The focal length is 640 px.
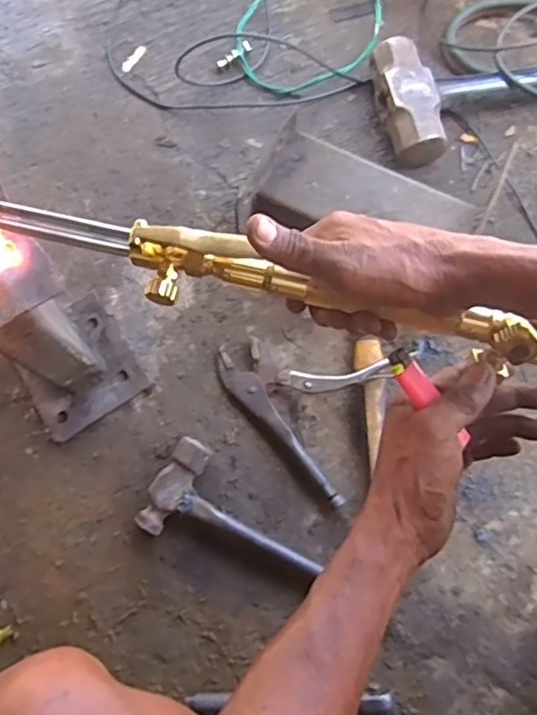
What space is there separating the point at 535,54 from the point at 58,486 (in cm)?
81.4

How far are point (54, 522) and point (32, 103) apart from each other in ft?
1.861

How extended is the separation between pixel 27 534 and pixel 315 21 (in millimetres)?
757

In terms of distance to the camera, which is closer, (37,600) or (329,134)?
(37,600)

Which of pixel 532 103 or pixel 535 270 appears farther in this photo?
pixel 532 103

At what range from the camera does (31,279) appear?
0.528 m

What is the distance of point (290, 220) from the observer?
702mm

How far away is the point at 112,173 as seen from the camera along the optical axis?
0.814 m

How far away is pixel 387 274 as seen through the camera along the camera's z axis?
371mm

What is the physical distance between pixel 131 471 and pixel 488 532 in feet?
1.223

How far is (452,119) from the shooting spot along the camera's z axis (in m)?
0.813

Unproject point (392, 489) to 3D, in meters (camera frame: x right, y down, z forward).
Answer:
(0.075, 0.080, 0.411)

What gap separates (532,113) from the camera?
818mm

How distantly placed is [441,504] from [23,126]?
747mm

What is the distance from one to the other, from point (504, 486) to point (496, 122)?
17.86 inches

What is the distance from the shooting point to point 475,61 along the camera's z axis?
814mm

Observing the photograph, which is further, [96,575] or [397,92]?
[397,92]

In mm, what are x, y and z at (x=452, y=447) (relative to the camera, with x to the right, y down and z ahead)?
(111, 53, 408)

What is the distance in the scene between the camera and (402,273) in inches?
14.59

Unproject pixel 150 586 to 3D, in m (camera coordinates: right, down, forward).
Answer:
(-0.124, 0.233, 0.675)

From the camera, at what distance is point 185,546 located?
2.255 ft

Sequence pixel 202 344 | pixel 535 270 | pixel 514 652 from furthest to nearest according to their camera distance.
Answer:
pixel 202 344
pixel 514 652
pixel 535 270

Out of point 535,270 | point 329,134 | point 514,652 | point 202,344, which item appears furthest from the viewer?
point 329,134
